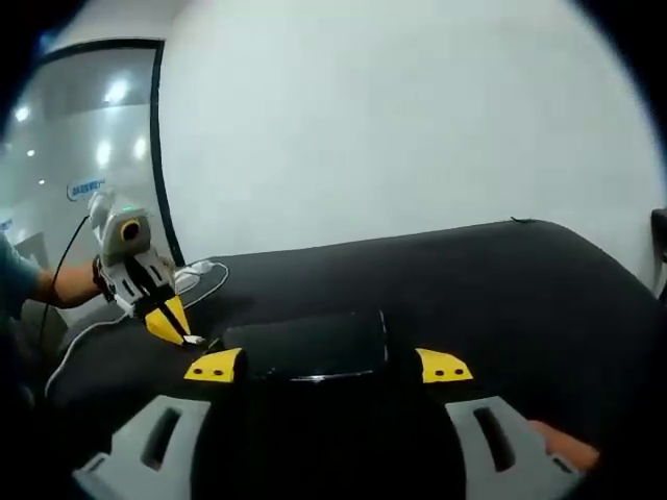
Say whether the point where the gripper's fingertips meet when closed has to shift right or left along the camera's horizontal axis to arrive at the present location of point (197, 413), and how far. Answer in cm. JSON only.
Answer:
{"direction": "left", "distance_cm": 4.9}

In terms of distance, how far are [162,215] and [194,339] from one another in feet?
3.494

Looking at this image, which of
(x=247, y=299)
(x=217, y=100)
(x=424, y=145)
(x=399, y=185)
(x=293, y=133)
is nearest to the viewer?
(x=247, y=299)

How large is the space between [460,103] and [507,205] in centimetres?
21.6

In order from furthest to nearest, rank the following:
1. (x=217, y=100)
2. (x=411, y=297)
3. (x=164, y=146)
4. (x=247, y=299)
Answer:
(x=164, y=146)
(x=217, y=100)
(x=247, y=299)
(x=411, y=297)

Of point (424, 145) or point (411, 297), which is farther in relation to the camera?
point (424, 145)

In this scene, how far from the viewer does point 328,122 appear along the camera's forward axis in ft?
1.421

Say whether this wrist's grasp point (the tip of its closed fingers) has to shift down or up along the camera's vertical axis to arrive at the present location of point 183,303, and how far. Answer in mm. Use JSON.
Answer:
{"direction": "down", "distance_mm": 44}

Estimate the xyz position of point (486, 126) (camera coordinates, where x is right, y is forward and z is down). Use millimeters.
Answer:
(287, 290, -230)

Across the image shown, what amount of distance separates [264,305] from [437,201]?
0.360 meters

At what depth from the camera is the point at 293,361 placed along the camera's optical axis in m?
0.102

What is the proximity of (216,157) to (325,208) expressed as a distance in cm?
45.1

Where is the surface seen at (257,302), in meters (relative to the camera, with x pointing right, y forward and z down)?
(-0.083, 0.230, 0.059)

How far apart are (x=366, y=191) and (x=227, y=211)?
1.593ft

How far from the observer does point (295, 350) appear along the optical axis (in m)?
0.111

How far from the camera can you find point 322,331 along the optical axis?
12.4 cm

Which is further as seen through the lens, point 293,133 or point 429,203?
point 293,133

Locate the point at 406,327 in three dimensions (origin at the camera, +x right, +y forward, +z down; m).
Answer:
(0.044, 0.119, 0.046)

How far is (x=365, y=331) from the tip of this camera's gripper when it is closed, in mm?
18

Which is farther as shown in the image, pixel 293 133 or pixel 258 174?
pixel 258 174

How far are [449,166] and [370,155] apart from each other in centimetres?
16.3

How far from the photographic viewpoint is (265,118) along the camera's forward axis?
1.635ft

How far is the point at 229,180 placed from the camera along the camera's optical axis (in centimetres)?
63.2

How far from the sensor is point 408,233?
0.439m

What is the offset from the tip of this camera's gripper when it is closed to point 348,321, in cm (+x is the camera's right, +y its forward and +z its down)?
(-0.2, 0.1, -1.2)

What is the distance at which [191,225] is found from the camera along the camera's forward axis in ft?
2.707

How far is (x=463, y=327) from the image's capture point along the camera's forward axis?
0.104 meters
